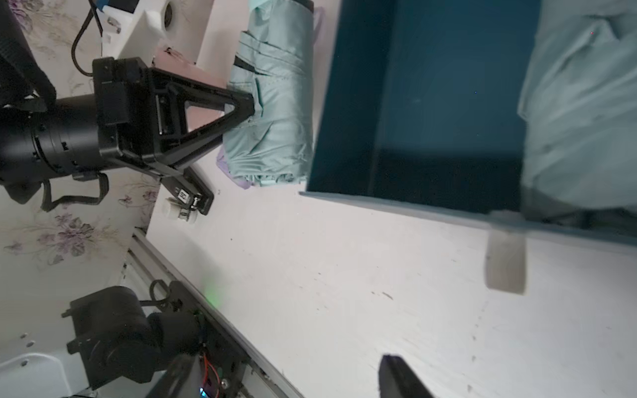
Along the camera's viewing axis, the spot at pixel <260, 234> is 0.390 meters out.
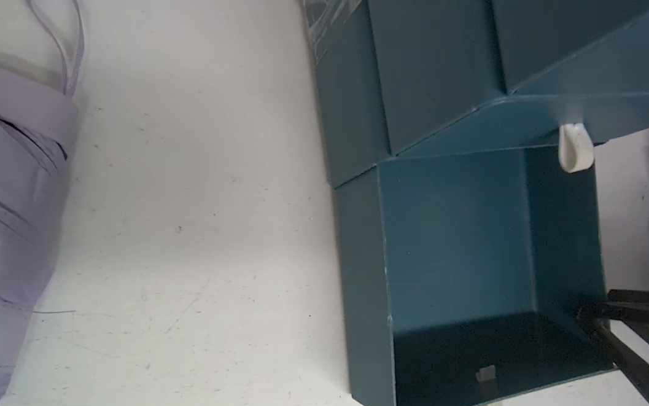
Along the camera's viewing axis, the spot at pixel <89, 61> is 0.252 meters out.
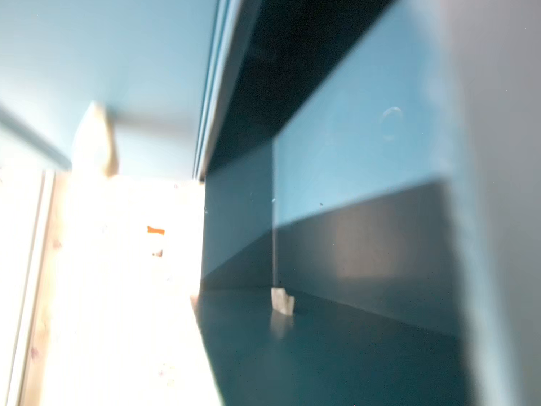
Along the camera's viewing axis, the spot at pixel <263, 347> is 0.076 meters out.
